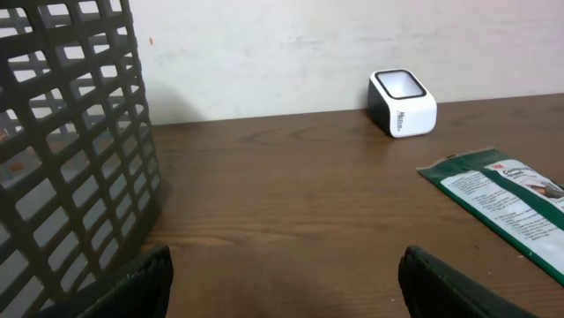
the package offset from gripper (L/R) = right 265 mm
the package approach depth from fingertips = 205 mm
